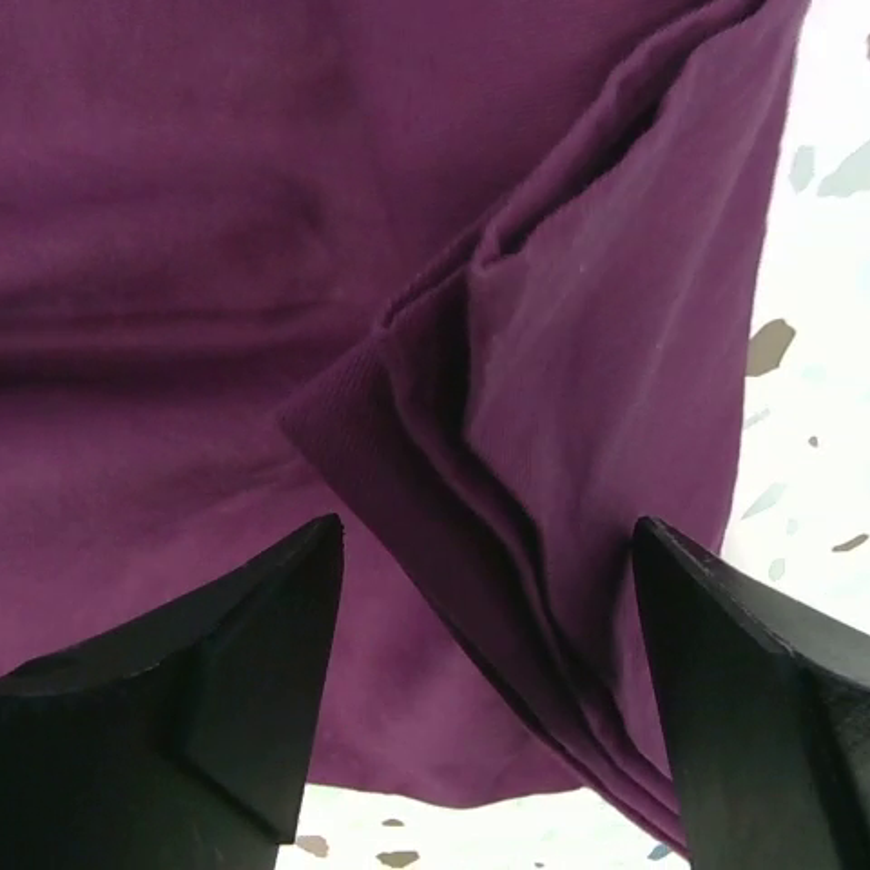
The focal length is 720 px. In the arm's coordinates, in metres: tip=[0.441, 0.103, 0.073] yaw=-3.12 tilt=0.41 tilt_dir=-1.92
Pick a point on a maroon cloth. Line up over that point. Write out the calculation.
Maroon cloth: pixel (174, 207)
Going straight down, the gripper lands at: (486, 531)
Gap right in the picture ~ -0.060 m
Gap up in the picture ~ 0.060 m
Picture right, in the arm's axes = (cos(yaw), sin(yaw)) = (cos(-3.12), sin(-3.12)) = (-1.000, -0.022)
Picture up, in the arm's axes = (-sin(yaw), cos(yaw)) = (0.022, -1.000)
Move = gap right * picture right + gap up * picture up = -0.060 * (-1.000, -0.022) + 0.060 * (0.022, -1.000) = (0.061, -0.059) m
Target = tip + move = (0.441, 0.103) + (0.061, -0.059) = (0.502, 0.044) m
Length of the move = sqrt(0.061**2 + (-0.059)**2) = 0.085 m
Lined up before moving (within 0.02 m)? 0.085 >= 0.02, so no
